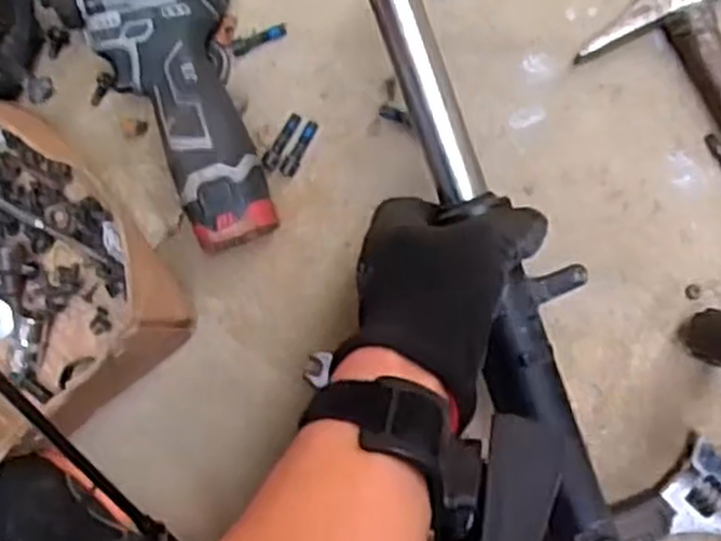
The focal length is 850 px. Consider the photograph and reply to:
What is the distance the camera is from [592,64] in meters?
0.52

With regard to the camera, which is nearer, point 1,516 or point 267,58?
point 1,516

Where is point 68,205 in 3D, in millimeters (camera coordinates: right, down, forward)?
(-189, -42, 543)

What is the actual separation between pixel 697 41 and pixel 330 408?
0.32 metres

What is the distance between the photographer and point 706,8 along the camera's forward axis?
489 millimetres

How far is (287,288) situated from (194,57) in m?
0.15

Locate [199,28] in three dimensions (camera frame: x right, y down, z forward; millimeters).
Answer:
(-97, -145, 504)

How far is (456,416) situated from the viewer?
1.143 feet

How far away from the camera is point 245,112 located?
0.54 metres

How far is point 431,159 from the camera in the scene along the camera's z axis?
455 mm

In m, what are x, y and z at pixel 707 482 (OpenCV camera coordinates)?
(0.198, 0.121, 0.499)

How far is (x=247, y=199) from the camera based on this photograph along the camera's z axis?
1.625 ft

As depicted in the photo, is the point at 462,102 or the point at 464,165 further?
the point at 462,102

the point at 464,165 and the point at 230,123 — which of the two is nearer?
the point at 464,165

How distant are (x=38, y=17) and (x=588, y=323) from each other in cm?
39.5

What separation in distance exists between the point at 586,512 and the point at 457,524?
168 mm

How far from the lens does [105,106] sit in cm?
54.7

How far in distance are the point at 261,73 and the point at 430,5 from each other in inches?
4.43

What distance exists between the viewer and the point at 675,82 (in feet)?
1.67

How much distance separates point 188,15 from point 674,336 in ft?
1.13

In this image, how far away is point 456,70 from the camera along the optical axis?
0.52m
